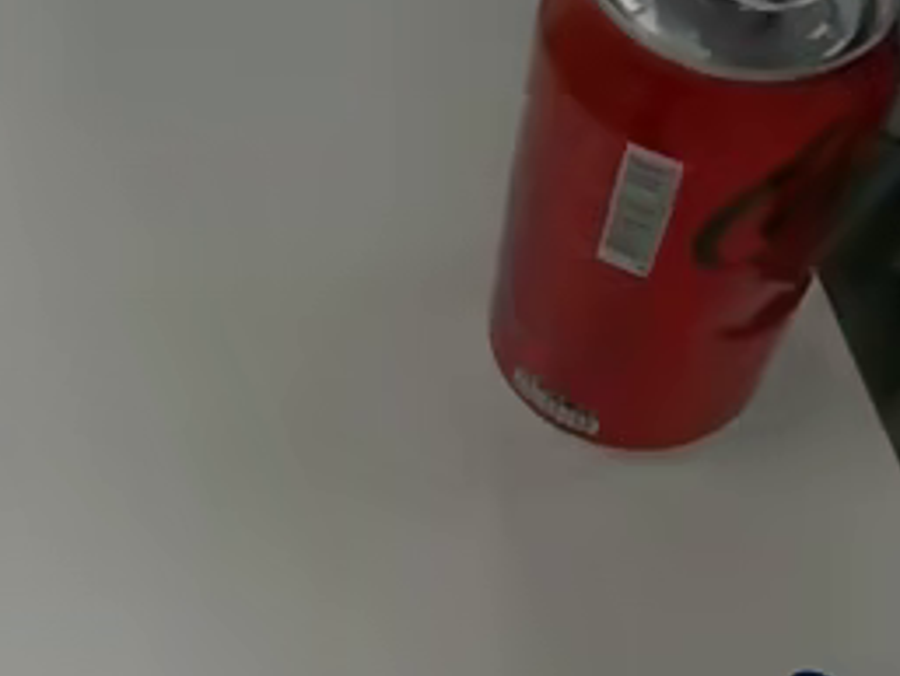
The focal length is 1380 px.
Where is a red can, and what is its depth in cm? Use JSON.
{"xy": [691, 113], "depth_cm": 22.8}
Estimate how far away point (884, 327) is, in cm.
70.4
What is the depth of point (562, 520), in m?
0.313
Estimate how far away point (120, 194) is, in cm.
37.4
